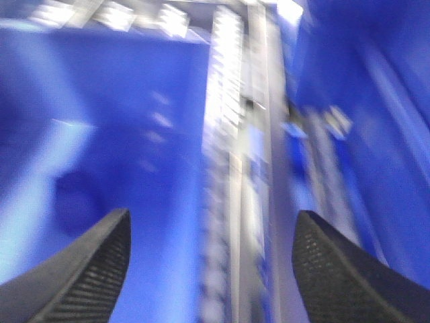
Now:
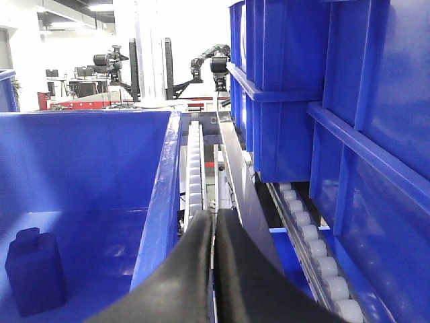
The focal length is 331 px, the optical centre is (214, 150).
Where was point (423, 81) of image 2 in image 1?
out of view
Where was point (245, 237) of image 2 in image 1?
on the gripper
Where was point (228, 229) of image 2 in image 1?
on the gripper
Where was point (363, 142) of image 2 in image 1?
[403, 109]
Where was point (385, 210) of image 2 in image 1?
[404, 175]
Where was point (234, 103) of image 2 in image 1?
out of view
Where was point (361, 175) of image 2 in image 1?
[391, 133]
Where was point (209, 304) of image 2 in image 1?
on the gripper
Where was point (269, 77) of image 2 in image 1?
out of view
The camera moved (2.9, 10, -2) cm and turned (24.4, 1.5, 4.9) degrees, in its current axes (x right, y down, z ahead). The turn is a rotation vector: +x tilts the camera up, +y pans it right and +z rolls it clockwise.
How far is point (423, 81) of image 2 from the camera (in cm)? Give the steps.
In image 1: out of view, so can't triangulate
Depth ~ 29.4 cm
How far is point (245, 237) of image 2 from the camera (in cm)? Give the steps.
In image 1: it moves with the camera, so can't triangulate
Depth ~ 9.6 cm
